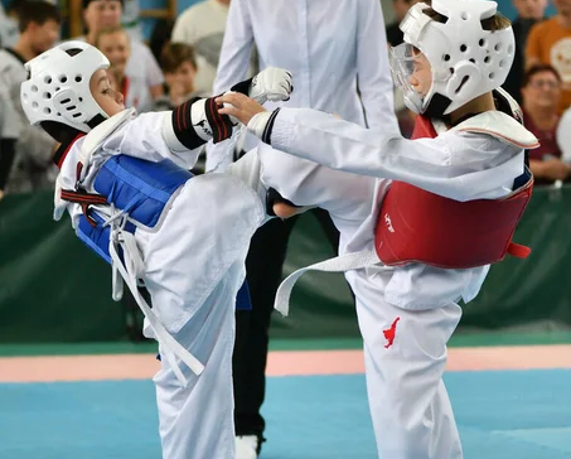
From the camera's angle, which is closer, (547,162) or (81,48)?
(81,48)

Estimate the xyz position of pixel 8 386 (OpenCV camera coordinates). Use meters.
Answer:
(-1.55, 0.88, 12.29)

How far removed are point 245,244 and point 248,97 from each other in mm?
608

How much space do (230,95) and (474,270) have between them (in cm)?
89

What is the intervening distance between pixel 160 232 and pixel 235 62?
10.6 feet

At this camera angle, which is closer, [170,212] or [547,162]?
[170,212]

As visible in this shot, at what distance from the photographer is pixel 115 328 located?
595 inches

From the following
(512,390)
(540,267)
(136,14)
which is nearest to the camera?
(512,390)

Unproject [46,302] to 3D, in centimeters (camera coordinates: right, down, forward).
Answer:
(-163, 49, 1492)

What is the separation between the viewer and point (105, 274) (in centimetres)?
1499

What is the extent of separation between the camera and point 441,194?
556 cm

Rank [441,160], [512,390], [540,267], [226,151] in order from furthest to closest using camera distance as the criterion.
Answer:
[540,267]
[512,390]
[226,151]
[441,160]

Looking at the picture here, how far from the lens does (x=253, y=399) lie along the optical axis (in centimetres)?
904

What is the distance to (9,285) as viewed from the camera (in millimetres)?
14857

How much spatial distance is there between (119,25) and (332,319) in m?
2.61

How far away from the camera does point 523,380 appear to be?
12.7 metres

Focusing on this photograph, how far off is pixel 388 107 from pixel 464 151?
149 inches

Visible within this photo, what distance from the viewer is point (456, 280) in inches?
233

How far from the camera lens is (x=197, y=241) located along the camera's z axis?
6.00 meters

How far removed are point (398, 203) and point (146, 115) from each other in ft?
2.42

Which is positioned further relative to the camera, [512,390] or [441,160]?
[512,390]

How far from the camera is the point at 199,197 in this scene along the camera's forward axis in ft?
19.7

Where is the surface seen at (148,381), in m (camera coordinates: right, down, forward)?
(-0.78, 0.86, 12.47)
